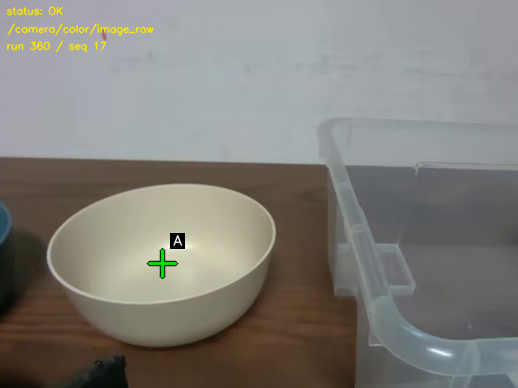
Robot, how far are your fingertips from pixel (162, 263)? about 12.1 in
